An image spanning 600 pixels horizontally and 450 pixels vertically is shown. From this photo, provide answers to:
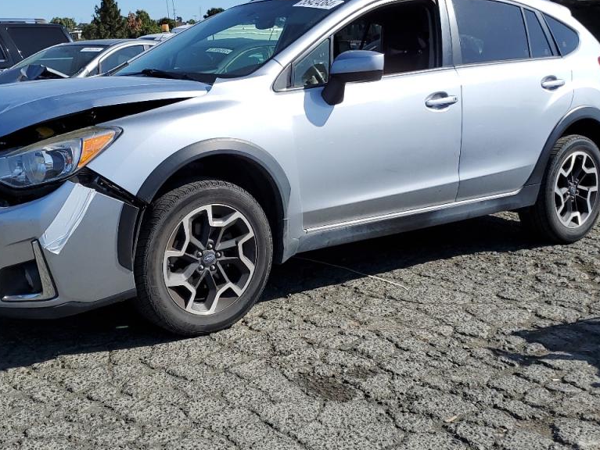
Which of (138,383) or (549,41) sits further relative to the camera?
(549,41)

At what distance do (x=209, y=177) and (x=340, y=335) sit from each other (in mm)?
1054

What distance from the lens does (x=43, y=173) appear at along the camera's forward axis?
365cm

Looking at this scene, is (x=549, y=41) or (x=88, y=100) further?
(x=549, y=41)

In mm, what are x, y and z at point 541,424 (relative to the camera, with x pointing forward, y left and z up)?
(3239, -951, -786)

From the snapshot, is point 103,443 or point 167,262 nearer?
point 103,443

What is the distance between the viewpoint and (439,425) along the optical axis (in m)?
3.23

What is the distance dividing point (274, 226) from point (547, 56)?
8.20ft

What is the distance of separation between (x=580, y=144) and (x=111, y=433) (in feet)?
12.9

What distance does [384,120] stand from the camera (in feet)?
15.0

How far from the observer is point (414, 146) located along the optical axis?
4.74m

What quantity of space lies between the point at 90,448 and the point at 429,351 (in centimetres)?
170

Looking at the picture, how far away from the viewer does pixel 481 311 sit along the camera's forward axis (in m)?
4.51

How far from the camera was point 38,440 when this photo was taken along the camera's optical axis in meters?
3.11

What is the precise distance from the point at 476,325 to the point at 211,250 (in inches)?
57.0

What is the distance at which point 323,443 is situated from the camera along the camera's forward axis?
3090mm

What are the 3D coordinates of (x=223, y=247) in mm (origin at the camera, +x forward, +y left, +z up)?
(4086, 388, -112)

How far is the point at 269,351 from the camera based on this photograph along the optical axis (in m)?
3.98

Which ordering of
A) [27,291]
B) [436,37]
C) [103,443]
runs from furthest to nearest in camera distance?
[436,37]
[27,291]
[103,443]

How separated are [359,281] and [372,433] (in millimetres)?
1964

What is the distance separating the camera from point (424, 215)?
493 cm

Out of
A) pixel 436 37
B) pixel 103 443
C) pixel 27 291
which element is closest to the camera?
pixel 103 443

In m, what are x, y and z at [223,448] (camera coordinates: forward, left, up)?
(3.05, 0.29, -0.84)
